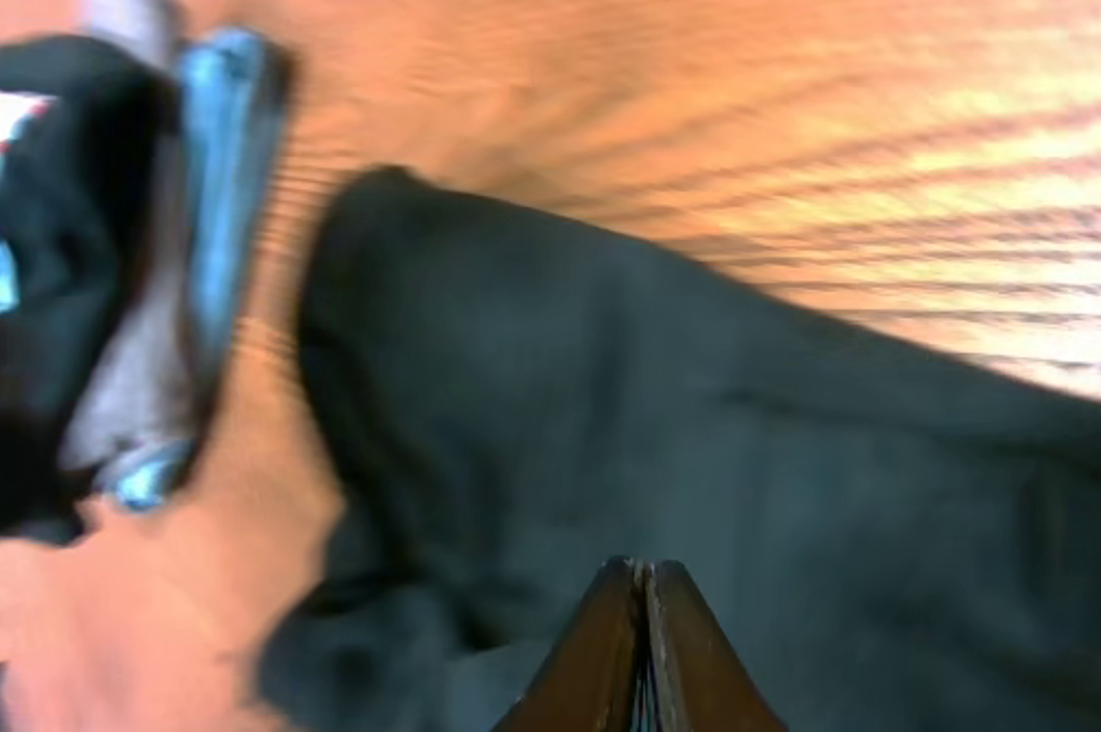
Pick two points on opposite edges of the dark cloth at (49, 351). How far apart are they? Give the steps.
Physical size: about 27.0 cm
Opposite edges: (37, 532), (72, 38)
Size in pixels = sqrt((72 - 37)^2 + (532 - 38)^2) = 495 px
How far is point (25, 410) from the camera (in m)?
0.35
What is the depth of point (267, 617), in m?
0.34
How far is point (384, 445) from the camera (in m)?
0.23
